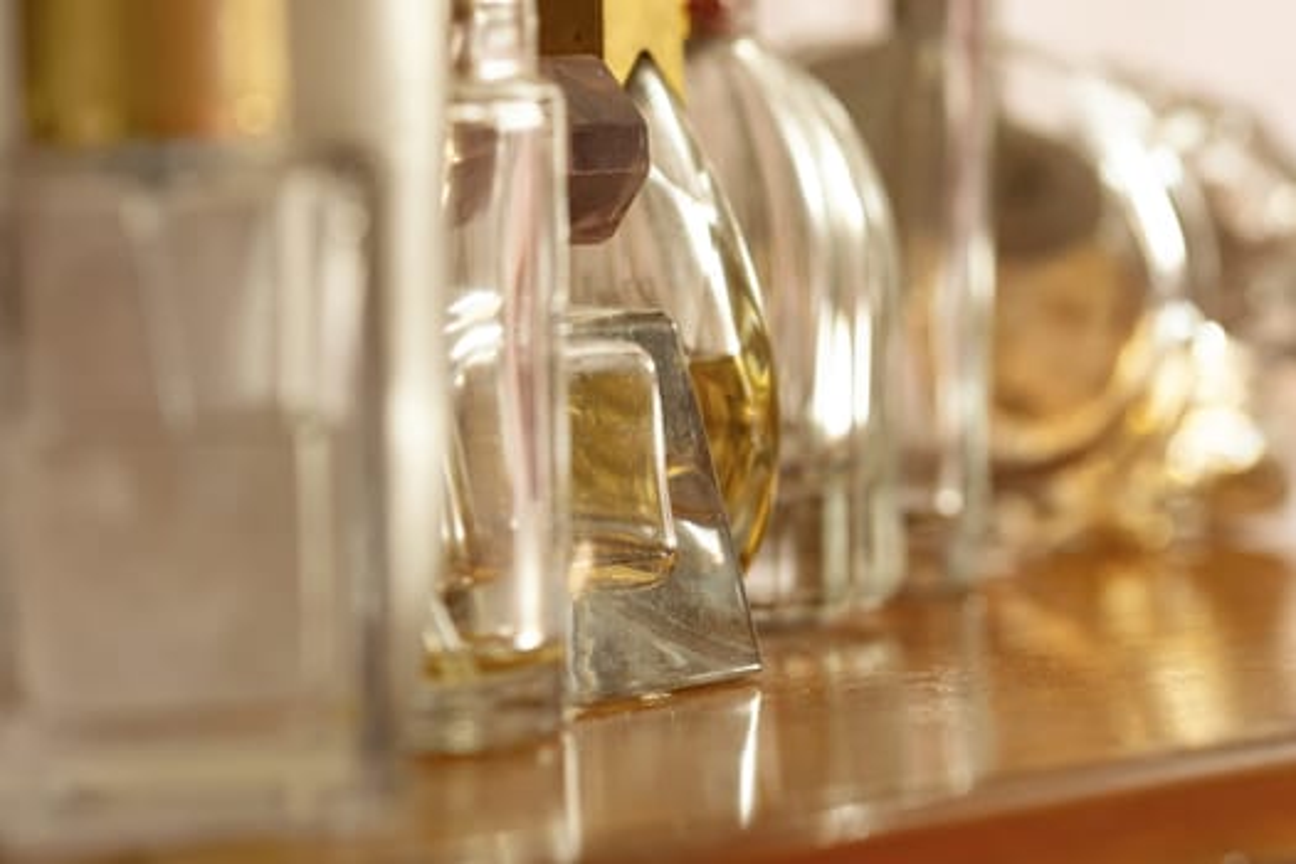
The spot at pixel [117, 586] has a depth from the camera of 17.1 in.
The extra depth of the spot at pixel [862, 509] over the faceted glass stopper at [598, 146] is 4.4 in.
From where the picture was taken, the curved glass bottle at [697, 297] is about 23.0 in away.
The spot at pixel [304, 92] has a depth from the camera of 17.9 in.
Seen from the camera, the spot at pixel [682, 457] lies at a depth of 22.1 in.
